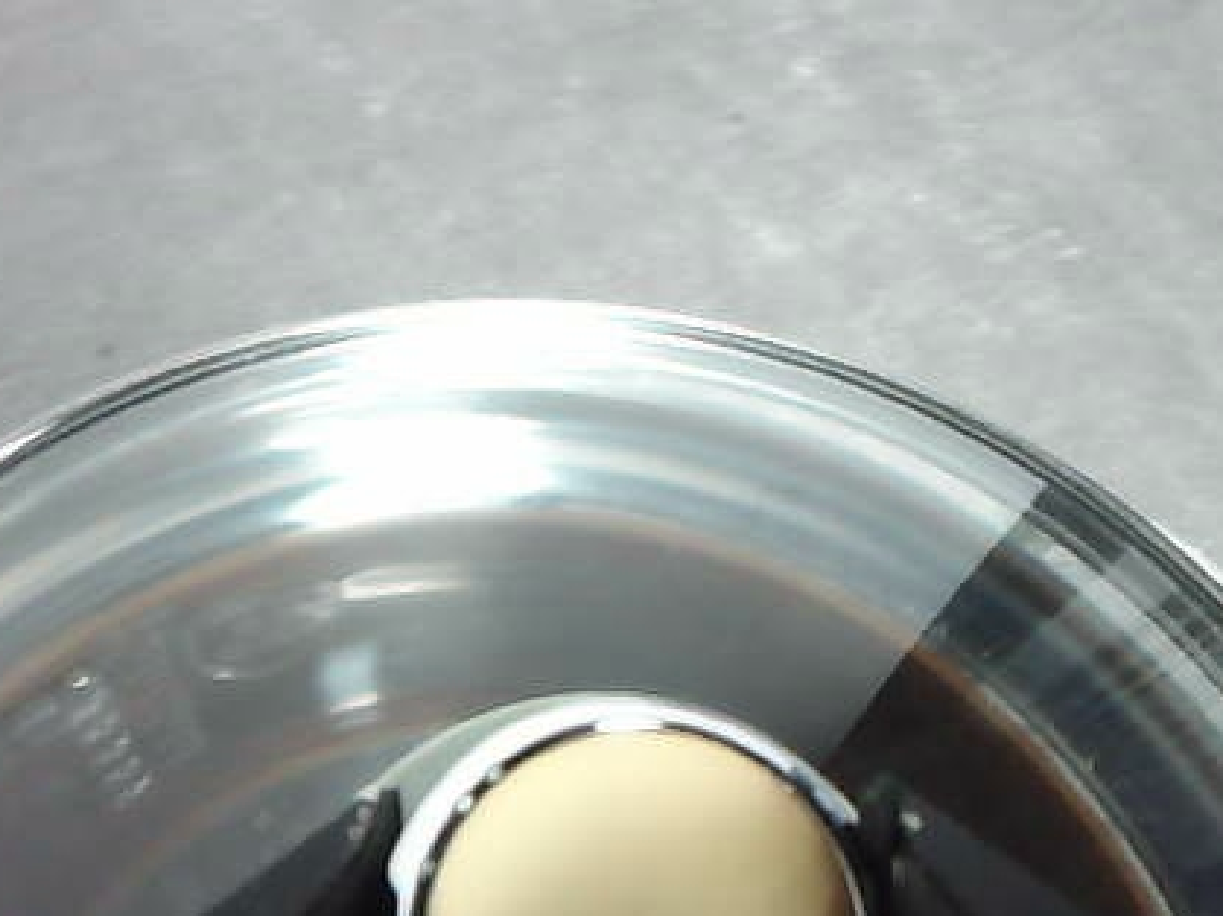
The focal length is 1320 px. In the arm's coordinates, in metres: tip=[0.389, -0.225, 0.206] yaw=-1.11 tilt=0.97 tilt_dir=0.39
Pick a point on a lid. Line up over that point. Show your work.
Lid: pixel (121, 663)
Where the gripper would land: (631, 829)
Error right in the image ≈ -0.071 m
Error up in the image ≈ 0.046 m
Image right, in the arm's axes = (cos(yaw), sin(yaw)) = (cos(-1.11), sin(-1.11)) = (0.445, -0.896)
Image up, in the arm's axes = (-sin(yaw), cos(yaw)) = (0.896, 0.445)
Move = error right × image right + error up × image up = -0.071 × (0.445, -0.896) + 0.046 × (0.896, 0.445) = (0.010, 0.084) m
Goal = tip + move = (0.389, -0.225) + (0.010, 0.084) = (0.399, -0.141) m
Length of the move = √(0.010² + 0.084²) = 0.085 m
Lined up to begin with (within 0.02 m)? 0.085 ≥ 0.02, so no
